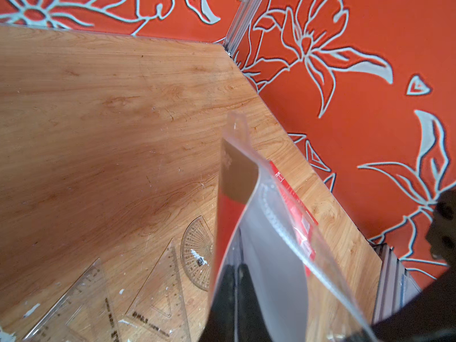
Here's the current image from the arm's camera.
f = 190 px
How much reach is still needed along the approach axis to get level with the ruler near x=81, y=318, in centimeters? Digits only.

3.9

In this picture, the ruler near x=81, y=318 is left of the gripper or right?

left

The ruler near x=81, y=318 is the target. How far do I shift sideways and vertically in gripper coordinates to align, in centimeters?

14.7 left, 11.6 down

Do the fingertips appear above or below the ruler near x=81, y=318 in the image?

above

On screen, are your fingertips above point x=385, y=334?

yes

